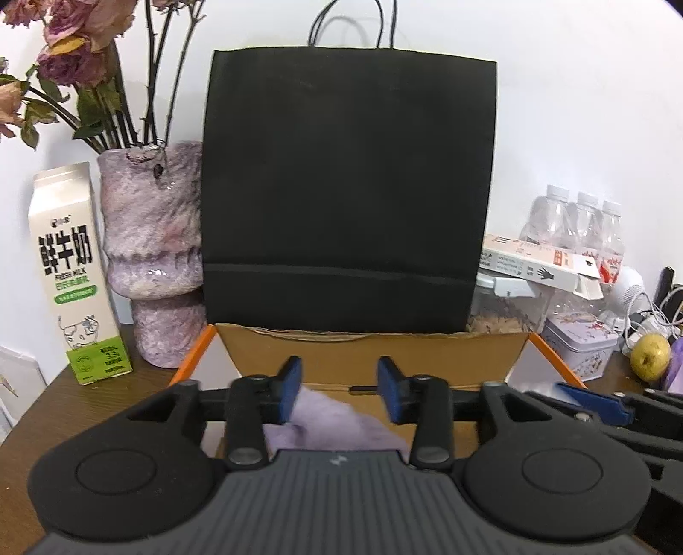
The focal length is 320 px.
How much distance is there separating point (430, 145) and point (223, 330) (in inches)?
9.61

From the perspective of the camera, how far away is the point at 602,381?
0.30 meters

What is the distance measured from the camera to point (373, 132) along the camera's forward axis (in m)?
0.23

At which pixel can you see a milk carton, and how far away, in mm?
(72, 273), 228 mm

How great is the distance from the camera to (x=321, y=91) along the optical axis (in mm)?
224

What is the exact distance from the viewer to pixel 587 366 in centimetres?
29.3

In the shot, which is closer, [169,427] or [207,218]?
[169,427]

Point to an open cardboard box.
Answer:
(371, 354)

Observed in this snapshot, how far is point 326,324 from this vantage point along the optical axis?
0.957ft

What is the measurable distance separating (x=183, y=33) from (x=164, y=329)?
1.197 feet

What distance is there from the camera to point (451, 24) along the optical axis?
27.4 centimetres

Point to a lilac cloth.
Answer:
(337, 422)

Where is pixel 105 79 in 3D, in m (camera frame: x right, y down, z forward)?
(-0.190, -0.166, 0.164)

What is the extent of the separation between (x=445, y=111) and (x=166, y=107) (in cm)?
32.6

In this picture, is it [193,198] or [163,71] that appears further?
[163,71]

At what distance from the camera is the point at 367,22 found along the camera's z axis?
28.0 centimetres

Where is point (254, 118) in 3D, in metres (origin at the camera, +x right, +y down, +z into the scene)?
(-0.070, -0.137, 0.231)

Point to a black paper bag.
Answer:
(348, 192)

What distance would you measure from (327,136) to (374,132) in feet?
0.13

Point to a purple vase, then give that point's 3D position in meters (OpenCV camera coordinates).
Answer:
(157, 252), at (-0.165, -0.029, 0.254)

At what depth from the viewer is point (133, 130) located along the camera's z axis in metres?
0.23

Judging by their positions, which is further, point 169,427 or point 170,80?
point 170,80
